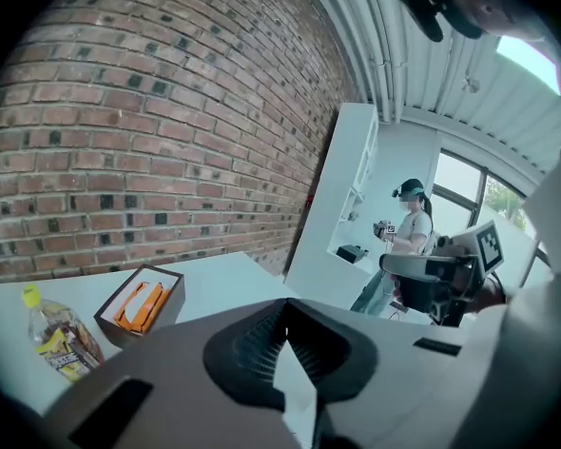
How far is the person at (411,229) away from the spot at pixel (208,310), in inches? 53.3 in
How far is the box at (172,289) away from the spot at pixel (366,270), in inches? 41.2 in
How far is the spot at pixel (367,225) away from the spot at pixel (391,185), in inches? 24.0 in
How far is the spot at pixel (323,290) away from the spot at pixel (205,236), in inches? 36.8 in
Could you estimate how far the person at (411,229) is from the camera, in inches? 34.6 in
